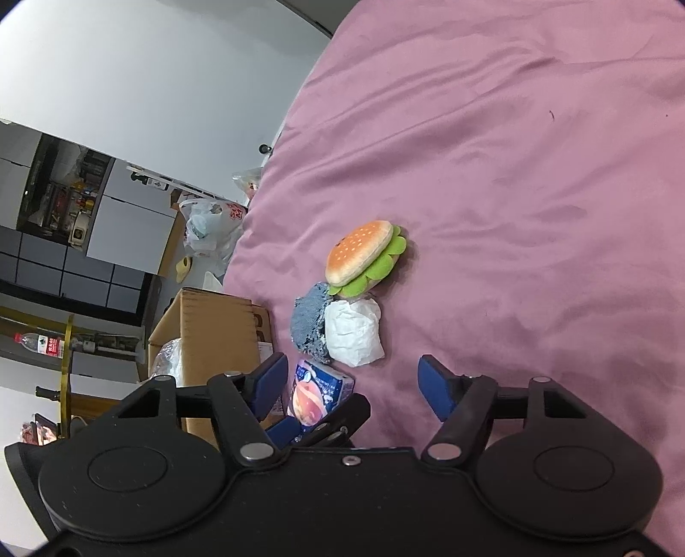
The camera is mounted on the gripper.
Report the depth value at the hamburger @ (364,256). In cm, please. Answer: approx. 19.4 centimeters
What's the as-the-crow-flies distance from point (136,331) to the hamburger @ (364,256), in cm? Answer: approx. 305.6 centimeters
Depth check: which is nearer the camera, point (432,235) or point (106,281)? Answer: point (432,235)
depth from camera for point (136,331)
In cm, please. Answer: approx. 244.6 centimeters
